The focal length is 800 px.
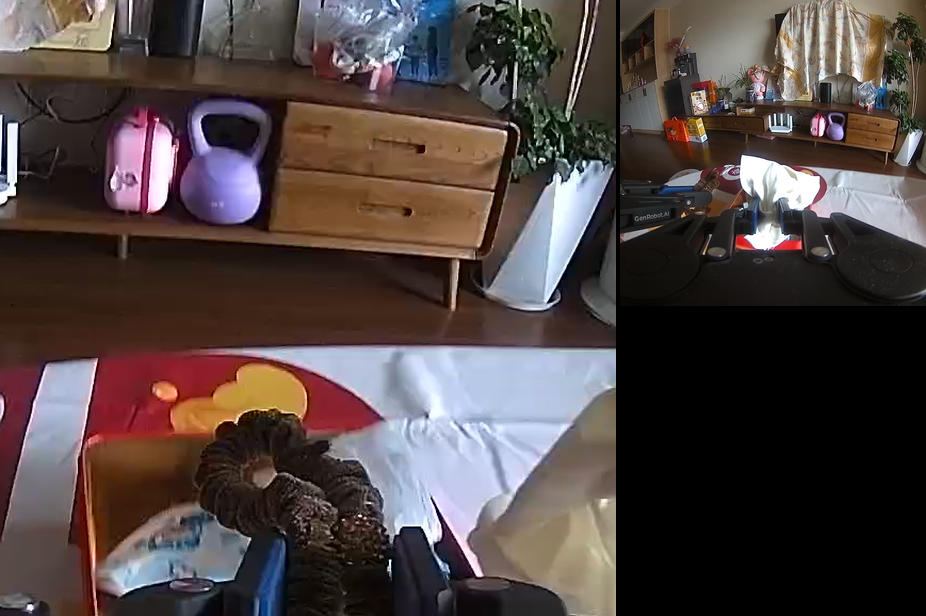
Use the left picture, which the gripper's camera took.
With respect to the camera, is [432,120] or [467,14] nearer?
[432,120]

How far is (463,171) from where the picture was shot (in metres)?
1.731

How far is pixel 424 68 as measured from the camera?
191.2 centimetres

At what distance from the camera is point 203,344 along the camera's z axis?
161.5cm

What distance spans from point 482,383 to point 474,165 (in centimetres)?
116.5

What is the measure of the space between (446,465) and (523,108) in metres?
1.391

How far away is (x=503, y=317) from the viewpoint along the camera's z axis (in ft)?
6.264

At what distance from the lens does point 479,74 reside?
191.5cm

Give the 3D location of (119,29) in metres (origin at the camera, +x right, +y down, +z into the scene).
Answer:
(-0.444, -0.658, 1.767)

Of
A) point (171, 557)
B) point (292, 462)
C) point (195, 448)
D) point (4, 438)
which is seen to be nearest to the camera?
point (292, 462)

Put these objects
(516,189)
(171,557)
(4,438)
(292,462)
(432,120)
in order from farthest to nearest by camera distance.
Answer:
(516,189) → (432,120) → (4,438) → (171,557) → (292,462)

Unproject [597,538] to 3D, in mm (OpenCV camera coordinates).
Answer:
(68, 54, 173)

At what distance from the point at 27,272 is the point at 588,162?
1.318 m

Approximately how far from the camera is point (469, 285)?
6.641 feet

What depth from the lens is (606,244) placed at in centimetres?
204.0

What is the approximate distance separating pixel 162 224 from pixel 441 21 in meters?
0.839

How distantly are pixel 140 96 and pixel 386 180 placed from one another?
59.1 cm

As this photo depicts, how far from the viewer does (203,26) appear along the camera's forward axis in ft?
6.042

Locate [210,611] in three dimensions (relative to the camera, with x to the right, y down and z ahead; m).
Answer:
(-0.013, 0.040, 0.100)

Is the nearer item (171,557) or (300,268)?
(171,557)

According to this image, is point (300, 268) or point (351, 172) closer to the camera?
point (351, 172)

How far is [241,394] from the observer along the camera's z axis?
1.921 ft

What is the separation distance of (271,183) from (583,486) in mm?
1584
